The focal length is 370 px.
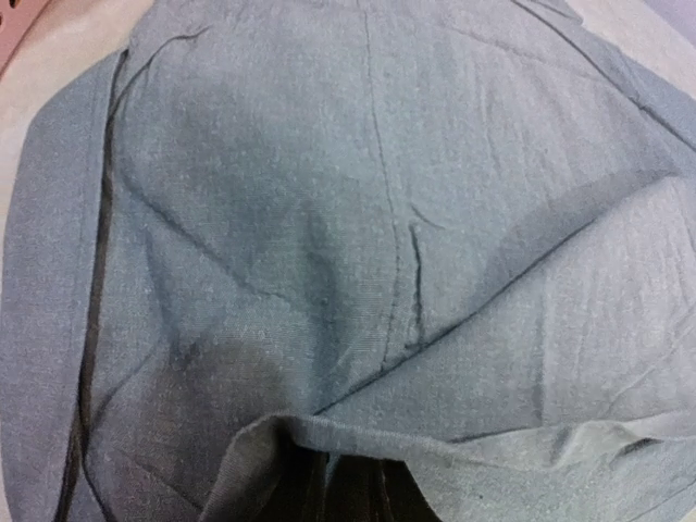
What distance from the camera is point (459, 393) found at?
4.14 inches

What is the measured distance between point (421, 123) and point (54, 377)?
0.149 metres

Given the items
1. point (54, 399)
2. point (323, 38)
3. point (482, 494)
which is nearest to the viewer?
point (54, 399)

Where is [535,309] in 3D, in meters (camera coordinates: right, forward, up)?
(0.067, 0.118, -0.019)

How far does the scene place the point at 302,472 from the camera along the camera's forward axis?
0.230 ft

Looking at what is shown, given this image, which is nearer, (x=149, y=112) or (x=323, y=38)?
(x=149, y=112)

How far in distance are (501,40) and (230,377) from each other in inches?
7.80

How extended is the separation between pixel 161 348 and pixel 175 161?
5.6 cm

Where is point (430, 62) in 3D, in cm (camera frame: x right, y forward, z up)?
(3.6, 14.1, 8.2)

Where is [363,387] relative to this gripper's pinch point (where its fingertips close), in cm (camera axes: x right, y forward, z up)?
(0.5, 0.9, 1.5)

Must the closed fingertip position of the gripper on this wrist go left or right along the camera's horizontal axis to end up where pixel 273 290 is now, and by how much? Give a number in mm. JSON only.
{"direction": "left", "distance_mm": 21}

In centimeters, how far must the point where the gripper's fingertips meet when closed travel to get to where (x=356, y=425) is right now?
0.7

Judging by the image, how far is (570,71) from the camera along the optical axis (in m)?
0.172

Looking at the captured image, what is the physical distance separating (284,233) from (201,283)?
2.8 cm

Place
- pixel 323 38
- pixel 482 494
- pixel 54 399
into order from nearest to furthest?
pixel 54 399
pixel 482 494
pixel 323 38

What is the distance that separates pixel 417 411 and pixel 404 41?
0.144 meters

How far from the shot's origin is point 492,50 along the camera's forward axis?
6.13 inches

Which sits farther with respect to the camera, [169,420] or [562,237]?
[562,237]

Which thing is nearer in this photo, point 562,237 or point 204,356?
point 204,356

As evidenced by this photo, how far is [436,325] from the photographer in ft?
0.366

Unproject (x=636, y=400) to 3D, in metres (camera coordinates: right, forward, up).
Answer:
(0.131, 0.122, -0.065)

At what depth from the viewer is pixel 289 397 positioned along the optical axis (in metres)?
0.095

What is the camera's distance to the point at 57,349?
0.083 metres

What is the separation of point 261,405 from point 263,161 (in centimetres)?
7.2

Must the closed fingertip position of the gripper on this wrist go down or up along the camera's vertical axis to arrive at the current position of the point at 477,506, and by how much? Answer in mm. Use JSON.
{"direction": "down", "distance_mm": 31}

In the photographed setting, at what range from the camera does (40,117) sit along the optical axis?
100 millimetres

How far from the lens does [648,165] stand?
0.165 m
